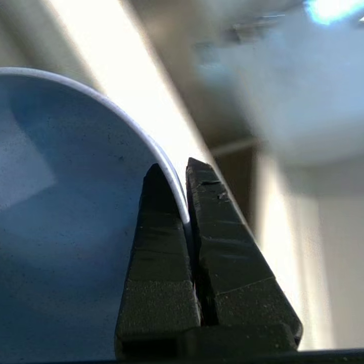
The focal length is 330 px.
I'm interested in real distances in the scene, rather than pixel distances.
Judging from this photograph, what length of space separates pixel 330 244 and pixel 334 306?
0.473 feet

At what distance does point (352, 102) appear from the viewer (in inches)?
35.38

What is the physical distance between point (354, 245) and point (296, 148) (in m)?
0.423

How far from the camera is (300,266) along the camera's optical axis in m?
0.641

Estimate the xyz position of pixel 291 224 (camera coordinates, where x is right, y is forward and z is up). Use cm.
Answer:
(23.7, 74.5, -9.5)

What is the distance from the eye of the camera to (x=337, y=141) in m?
0.954

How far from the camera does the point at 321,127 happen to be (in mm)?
956

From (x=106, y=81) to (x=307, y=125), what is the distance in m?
0.785

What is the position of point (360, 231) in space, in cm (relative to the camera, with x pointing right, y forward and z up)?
(34.4, 66.4, -9.6)

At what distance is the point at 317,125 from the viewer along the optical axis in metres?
0.955

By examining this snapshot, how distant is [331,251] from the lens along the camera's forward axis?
2.147ft

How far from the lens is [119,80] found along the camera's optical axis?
323 mm

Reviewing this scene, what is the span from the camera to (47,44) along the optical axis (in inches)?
10.96

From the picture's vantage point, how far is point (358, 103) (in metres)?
0.895

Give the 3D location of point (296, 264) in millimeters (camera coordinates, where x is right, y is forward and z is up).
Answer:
(218, 649, -159)
